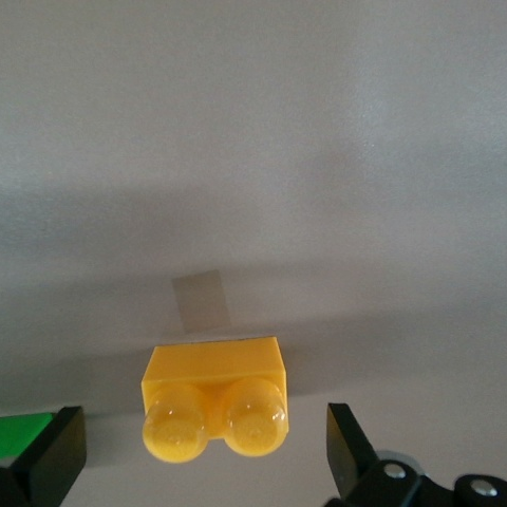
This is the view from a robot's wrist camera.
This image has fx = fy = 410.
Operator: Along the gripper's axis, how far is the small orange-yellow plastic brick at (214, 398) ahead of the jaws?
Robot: roughly 0.020m
